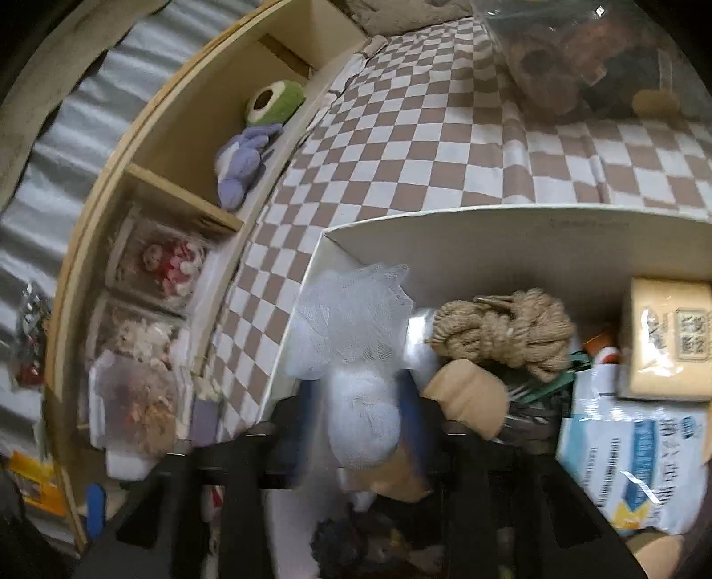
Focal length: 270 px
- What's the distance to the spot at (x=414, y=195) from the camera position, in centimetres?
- It's roughly 27.0cm from the lens.
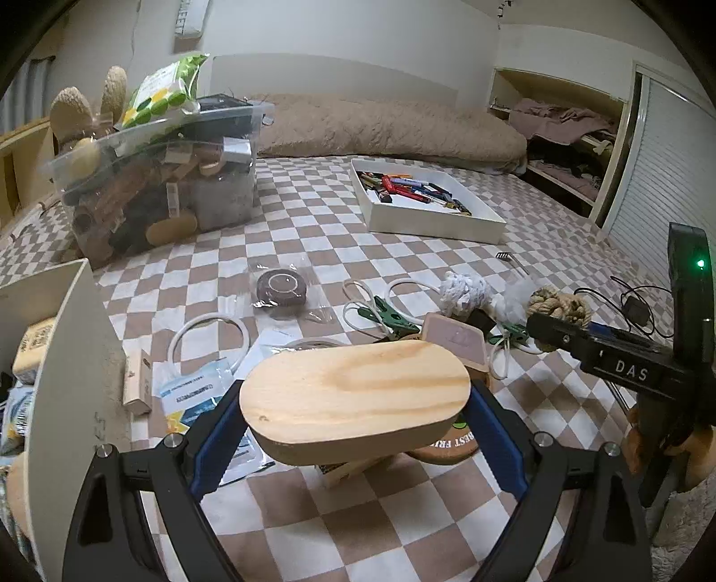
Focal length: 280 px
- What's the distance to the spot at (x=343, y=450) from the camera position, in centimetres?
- It's roughly 8.7cm from the lens.
